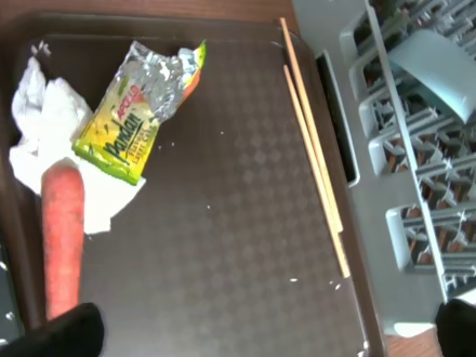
### are my fingertips right of the carrot? Answer yes or no.
yes

### Toward which side of the frame must the carrot be moved to get to the brown tray at pixel <216, 325>? Say left or right.
right

### Which vertical direction in the frame gets the carrot over to the brown tray at pixel <216, 325>?
down

